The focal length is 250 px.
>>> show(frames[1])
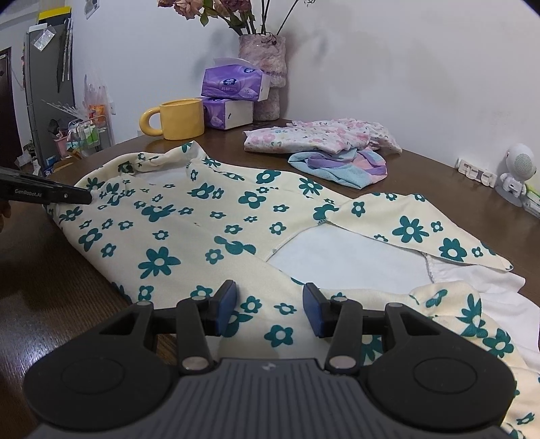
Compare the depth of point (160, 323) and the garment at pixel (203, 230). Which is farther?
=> garment at pixel (203, 230)
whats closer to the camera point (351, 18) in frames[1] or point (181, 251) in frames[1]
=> point (181, 251) in frames[1]
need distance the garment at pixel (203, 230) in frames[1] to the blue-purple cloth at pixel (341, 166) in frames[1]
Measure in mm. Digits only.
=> 223
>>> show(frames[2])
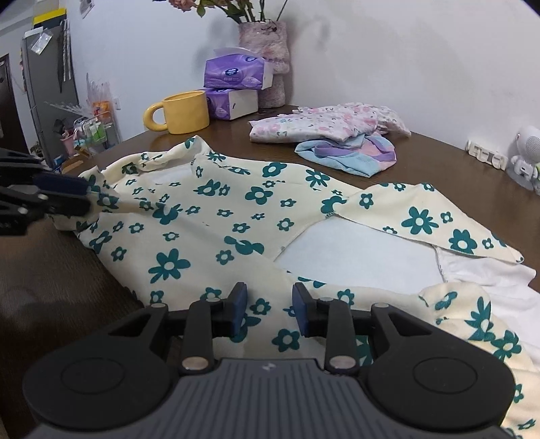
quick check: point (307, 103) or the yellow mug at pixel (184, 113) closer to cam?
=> yellow mug at pixel (184, 113)
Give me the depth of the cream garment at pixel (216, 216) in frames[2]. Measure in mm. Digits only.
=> 240
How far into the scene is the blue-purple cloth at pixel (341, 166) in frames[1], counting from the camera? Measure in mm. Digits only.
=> 342
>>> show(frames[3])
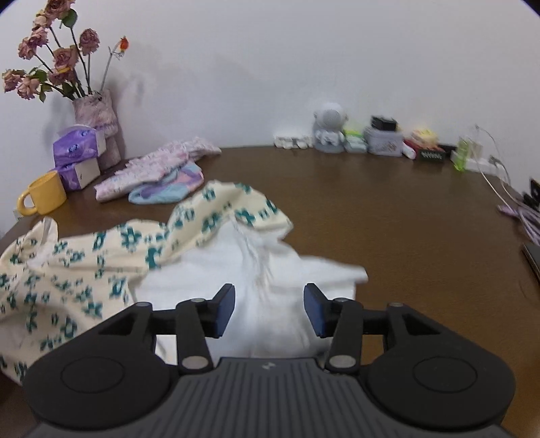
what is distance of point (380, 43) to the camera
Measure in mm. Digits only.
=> 513
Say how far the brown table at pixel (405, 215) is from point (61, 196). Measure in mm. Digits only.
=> 743
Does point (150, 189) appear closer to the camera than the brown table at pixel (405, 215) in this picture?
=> no
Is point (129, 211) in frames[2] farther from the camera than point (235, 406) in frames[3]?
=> yes
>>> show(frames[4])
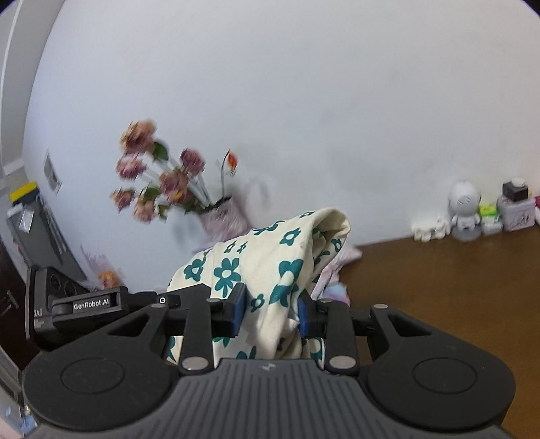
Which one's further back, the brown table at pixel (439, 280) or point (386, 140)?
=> point (386, 140)
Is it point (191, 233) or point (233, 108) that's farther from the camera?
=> point (191, 233)
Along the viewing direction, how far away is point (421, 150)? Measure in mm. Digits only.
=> 508
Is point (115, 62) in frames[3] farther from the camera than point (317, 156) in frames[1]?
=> yes
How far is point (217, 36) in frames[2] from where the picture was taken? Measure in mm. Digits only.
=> 662
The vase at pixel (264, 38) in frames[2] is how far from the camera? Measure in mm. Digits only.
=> 483
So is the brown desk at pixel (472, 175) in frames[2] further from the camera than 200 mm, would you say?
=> yes
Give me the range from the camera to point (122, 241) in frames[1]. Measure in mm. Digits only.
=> 184
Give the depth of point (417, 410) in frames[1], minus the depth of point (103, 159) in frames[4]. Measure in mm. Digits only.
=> -1027
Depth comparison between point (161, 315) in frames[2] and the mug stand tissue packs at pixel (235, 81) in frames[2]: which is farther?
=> mug stand tissue packs at pixel (235, 81) in frames[2]
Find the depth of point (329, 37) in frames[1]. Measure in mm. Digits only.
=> 500
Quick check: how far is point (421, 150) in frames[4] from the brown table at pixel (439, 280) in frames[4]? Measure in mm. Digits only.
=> 306
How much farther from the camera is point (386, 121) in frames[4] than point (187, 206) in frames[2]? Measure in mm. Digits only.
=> 260
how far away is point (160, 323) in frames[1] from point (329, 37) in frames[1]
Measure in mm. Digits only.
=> 700
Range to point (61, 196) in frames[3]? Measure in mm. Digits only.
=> 465
